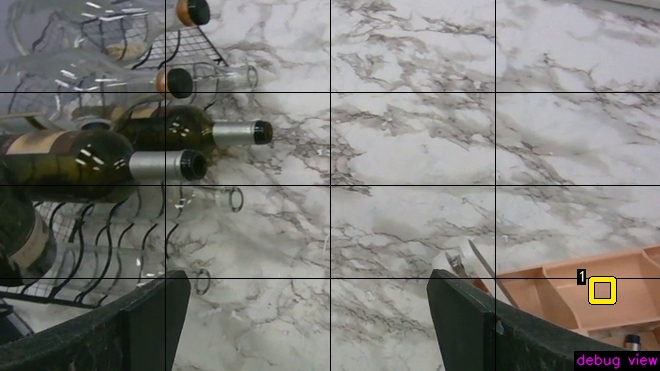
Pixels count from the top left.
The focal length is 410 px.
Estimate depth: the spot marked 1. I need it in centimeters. Around 35.3 centimeters.
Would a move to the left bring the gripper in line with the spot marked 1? Nope.
